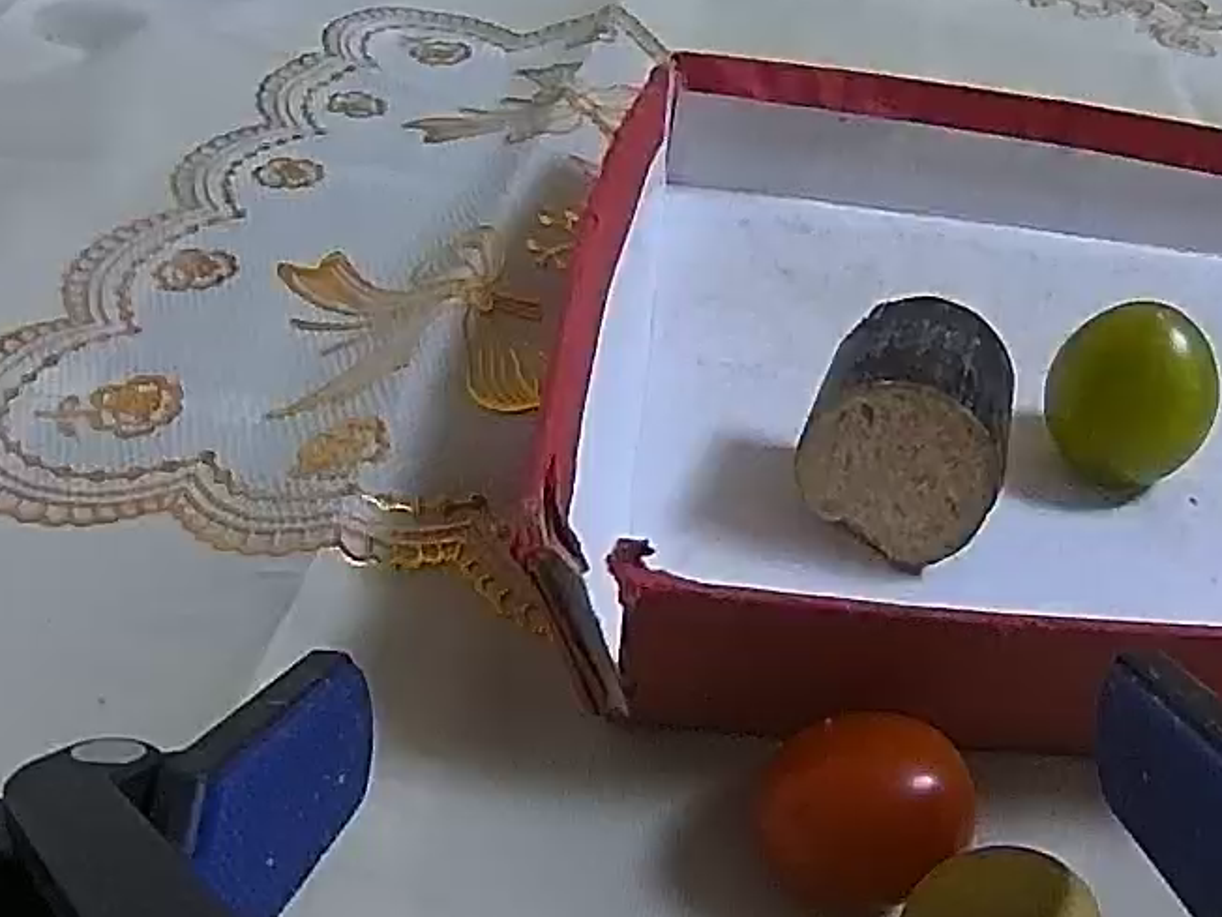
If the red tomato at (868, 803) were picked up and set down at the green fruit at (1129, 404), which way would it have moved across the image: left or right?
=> right
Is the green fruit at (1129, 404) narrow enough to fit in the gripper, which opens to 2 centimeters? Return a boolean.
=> false
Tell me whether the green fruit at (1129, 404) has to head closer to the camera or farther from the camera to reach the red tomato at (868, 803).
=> closer
